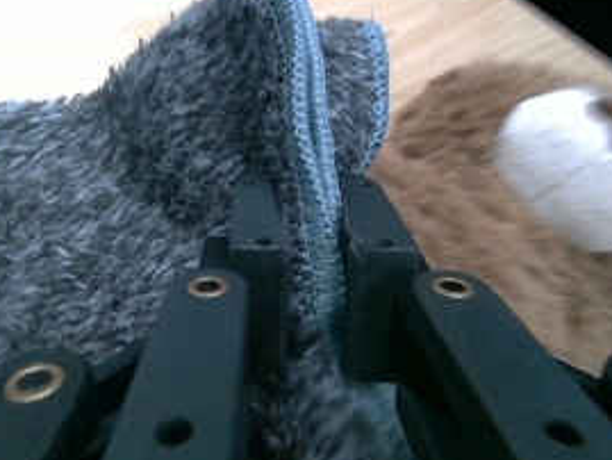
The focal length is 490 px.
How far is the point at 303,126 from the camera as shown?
10.3 centimetres

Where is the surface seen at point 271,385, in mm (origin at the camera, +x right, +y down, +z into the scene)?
(-7, 30, 94)

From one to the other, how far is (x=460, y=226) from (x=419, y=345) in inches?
4.52

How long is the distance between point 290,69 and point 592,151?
117 mm

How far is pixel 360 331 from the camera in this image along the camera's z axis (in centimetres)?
8.8

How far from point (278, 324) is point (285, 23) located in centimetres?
6.4

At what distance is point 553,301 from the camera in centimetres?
17.9

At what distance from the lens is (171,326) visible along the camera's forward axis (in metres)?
0.07

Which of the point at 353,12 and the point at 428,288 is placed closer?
the point at 428,288

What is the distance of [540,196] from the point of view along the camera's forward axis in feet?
0.58

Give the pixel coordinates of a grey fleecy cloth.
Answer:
[14, 222]

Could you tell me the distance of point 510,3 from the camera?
441 millimetres

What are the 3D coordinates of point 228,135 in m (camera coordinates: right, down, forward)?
(-0.020, -0.025, 0.127)

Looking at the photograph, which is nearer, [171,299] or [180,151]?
[171,299]

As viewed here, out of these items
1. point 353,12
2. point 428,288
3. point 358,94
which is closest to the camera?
point 428,288

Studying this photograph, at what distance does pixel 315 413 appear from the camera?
9.0 centimetres

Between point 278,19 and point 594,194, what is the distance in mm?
124

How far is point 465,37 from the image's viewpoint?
393 mm
